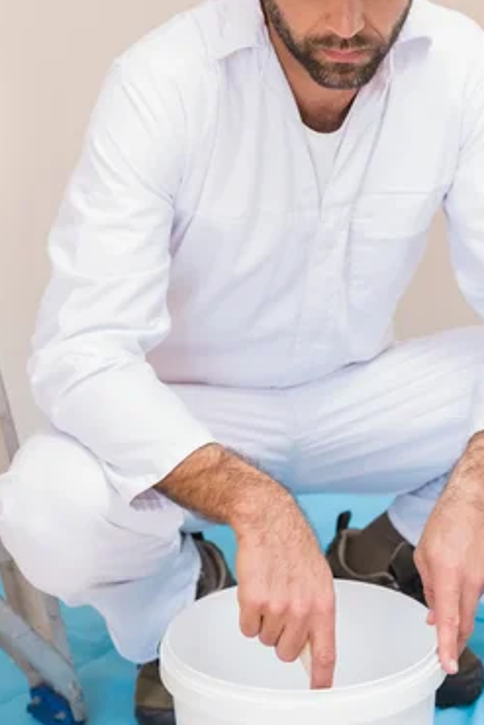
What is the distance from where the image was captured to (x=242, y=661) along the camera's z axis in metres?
1.57

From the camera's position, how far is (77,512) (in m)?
1.56

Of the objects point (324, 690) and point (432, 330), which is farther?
point (432, 330)

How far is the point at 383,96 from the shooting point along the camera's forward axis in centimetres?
167

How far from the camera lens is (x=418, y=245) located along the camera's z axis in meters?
1.80

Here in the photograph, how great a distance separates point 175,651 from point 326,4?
67cm

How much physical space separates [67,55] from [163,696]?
108 cm

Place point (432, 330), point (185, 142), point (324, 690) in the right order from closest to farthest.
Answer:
1. point (324, 690)
2. point (185, 142)
3. point (432, 330)

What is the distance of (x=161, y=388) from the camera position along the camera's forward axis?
1.49 metres

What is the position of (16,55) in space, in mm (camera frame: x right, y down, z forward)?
(-346, -471, 2251)

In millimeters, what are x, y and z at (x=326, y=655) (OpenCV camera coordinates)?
(74, 258, 1292)

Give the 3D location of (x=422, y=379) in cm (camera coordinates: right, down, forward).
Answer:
(22, 2, 181)

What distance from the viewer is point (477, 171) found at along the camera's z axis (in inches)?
67.1

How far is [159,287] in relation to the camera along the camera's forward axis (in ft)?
5.12

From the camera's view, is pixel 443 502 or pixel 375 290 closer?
pixel 443 502

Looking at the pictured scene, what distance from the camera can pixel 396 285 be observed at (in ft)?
5.93

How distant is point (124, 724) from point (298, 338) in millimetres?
508

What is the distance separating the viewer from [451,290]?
7.87 ft

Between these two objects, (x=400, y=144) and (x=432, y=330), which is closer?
(x=400, y=144)

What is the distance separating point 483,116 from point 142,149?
1.37 feet

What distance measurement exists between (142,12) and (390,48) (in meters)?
0.95

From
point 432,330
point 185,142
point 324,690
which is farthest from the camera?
point 432,330

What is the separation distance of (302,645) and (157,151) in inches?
22.7
